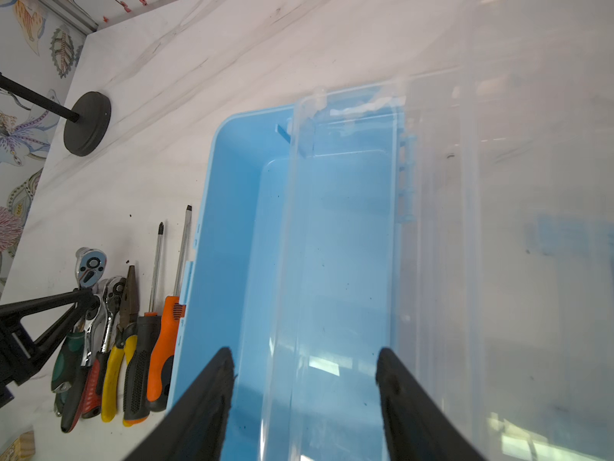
**From the spot at (328, 76), how far is the spot at (437, 63)? (Unit: cm) Number only.**
10.4

**Please compare the spot at (218, 434) and the spot at (347, 393) and say which is nearer to the camera.**
spot at (218, 434)

**Checking: how far is the spot at (437, 63) from my camera right now? (Unit: cm) Number only.**
22.4

**Looking at this photo, what's the depth of the spot at (557, 348)? (Unit: cm) Number only.**
16.7

**Depth estimate for the spot at (337, 344), please. (Unit: cm) Number only.**
21.6

**Estimate how far from the lens the spot at (66, 413) is. (Unit: cm) Number only.**
30.7

